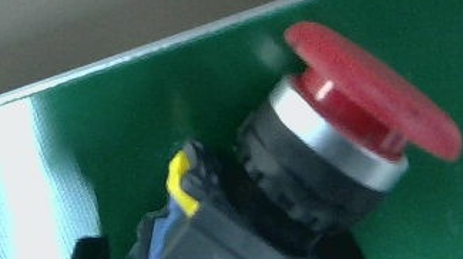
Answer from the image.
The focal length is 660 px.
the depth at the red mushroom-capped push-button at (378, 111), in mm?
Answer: 131 mm
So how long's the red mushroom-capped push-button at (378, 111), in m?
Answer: 0.040 m
